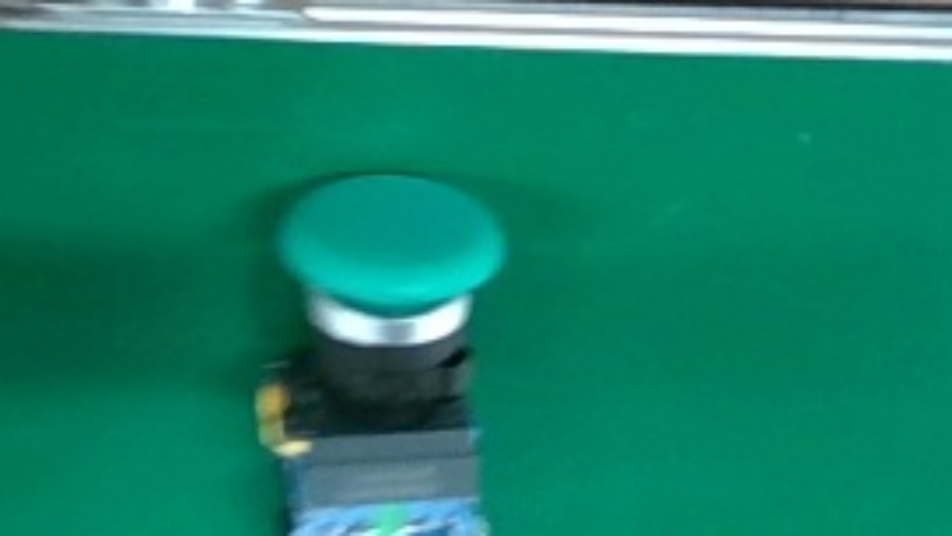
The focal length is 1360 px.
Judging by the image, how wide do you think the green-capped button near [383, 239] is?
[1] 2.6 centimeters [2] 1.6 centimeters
1

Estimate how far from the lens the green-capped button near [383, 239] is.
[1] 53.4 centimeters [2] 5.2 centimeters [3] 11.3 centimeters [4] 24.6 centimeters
4

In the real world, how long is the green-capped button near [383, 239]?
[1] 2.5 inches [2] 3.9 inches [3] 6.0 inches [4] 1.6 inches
4

